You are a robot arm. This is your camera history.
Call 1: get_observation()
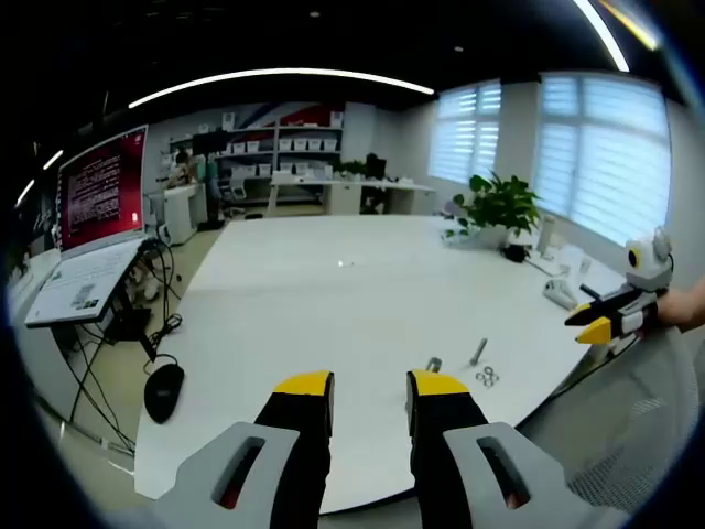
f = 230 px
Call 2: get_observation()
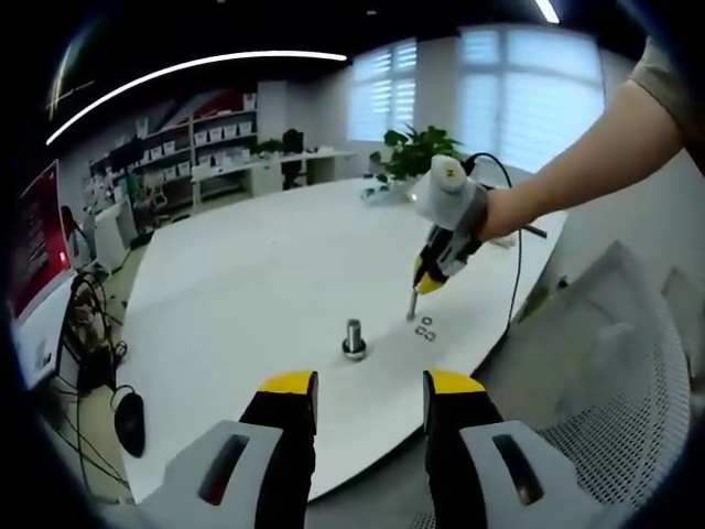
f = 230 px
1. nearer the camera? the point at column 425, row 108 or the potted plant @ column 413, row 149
The potted plant @ column 413, row 149 sits closer.
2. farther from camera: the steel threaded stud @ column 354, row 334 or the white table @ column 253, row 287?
The white table is more distant.
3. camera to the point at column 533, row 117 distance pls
152.9 cm or so.
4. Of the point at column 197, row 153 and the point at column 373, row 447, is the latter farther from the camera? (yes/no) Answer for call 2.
no
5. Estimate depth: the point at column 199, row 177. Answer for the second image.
The depth is 209.7 cm.
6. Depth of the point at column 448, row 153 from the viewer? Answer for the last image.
That's 89.9 cm.
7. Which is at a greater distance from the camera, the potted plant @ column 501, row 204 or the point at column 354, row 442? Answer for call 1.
The potted plant @ column 501, row 204 is deeper.
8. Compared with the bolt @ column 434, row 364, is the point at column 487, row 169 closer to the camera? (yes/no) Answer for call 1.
no
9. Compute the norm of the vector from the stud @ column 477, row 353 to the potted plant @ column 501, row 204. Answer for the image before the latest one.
Looks like 73.8 cm.
